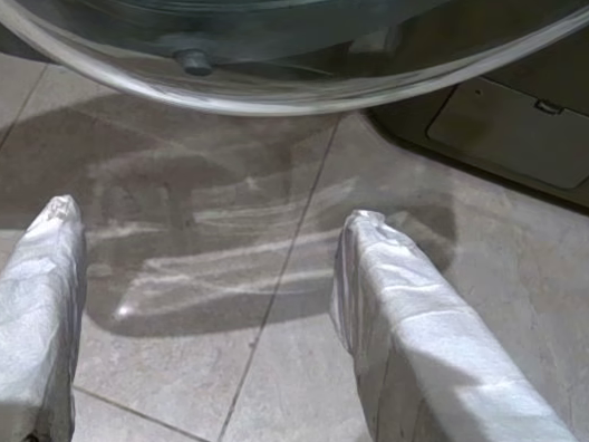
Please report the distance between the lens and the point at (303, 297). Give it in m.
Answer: 0.785 meters
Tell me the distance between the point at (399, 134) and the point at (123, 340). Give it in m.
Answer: 0.382 meters
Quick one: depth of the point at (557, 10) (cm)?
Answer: 34.3 centimeters
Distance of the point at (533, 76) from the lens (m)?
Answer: 0.728 meters
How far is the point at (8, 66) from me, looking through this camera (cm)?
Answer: 83.7 centimeters
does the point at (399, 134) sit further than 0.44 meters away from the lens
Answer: yes
